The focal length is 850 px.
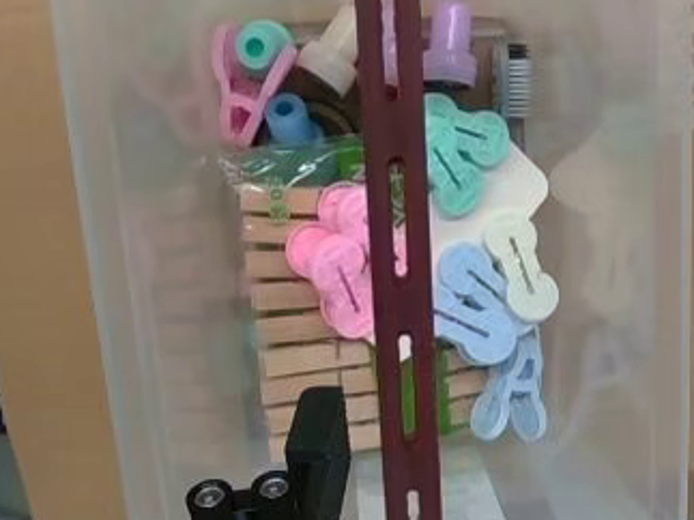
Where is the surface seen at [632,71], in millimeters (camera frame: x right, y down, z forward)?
(98, -65, 283)

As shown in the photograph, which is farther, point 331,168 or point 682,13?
point 331,168

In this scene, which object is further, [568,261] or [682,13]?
[568,261]

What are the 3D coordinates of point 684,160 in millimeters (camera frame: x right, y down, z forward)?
(110, -33, 265)

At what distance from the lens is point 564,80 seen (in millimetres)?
409

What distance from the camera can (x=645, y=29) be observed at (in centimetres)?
26.8

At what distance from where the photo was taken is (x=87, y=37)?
0.263m

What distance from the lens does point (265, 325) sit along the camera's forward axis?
0.393 metres

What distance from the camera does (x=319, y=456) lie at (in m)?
0.161

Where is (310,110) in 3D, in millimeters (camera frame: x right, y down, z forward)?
(-15, -67, 397)

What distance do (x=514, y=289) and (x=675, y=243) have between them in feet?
0.382

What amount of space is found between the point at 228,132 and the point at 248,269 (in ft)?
0.208

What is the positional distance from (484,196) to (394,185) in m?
0.148

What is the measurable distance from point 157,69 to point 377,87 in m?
0.119

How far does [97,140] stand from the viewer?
10.64 inches

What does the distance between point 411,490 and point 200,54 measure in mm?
217

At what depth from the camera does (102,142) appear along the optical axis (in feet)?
0.890

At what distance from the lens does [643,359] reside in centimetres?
29.6

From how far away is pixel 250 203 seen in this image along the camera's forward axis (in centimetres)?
38.9

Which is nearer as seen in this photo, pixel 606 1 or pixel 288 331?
pixel 606 1

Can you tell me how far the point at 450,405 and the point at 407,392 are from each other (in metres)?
0.147
